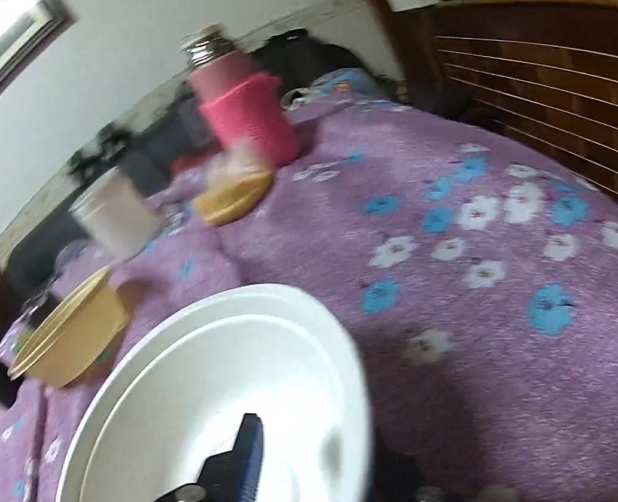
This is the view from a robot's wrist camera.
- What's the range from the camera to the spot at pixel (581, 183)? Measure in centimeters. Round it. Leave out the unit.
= 18
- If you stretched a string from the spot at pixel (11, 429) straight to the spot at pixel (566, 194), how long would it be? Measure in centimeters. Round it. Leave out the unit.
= 56
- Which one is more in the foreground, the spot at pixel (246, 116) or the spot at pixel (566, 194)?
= spot at pixel (566, 194)
